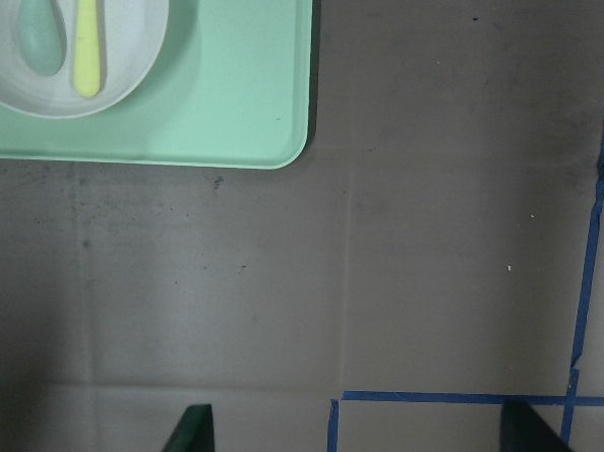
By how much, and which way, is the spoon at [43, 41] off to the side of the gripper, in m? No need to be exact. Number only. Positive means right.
-0.25

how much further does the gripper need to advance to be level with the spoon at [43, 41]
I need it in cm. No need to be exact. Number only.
27

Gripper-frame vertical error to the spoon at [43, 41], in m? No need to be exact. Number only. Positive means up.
0.21

